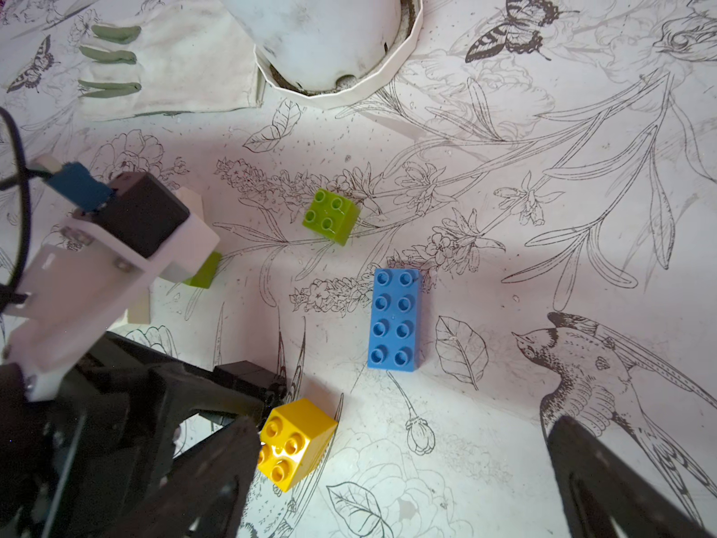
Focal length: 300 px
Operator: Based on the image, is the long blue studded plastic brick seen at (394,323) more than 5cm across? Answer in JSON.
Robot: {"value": false}
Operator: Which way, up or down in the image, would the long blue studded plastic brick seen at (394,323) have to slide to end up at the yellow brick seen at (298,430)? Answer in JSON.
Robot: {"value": "down"}
